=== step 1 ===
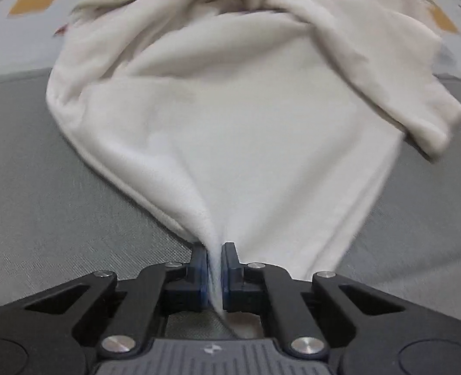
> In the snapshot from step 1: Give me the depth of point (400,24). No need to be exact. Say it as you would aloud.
Twenty-seven centimetres.
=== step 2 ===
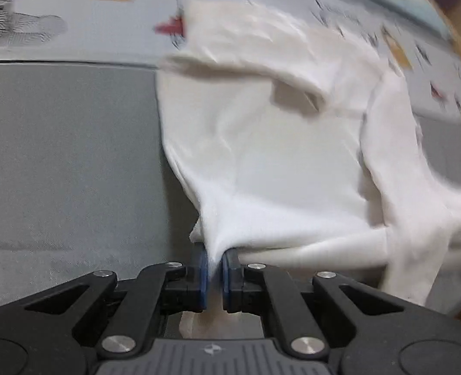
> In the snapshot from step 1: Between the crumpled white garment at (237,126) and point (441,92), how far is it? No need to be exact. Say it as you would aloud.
Twenty-two centimetres.
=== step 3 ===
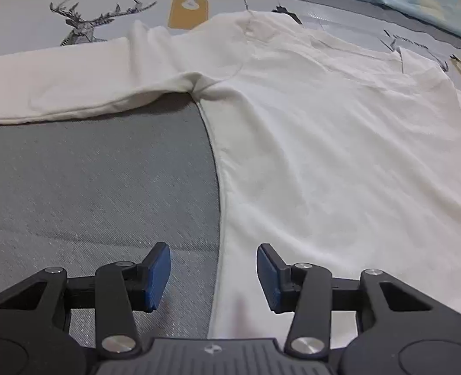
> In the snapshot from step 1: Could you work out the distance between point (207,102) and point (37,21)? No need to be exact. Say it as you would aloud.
Twenty-five centimetres.
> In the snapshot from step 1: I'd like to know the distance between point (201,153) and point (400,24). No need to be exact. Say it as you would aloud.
Twenty-six centimetres.
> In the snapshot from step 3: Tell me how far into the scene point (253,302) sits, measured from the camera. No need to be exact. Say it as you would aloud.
Twenty-two centimetres.
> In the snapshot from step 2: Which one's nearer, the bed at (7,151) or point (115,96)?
The bed at (7,151).
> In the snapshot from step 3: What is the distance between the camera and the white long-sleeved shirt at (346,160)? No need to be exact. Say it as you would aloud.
Thirty-one centimetres.
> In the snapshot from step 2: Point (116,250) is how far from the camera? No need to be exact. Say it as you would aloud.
Twenty-five centimetres.
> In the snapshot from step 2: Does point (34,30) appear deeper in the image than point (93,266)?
Yes.
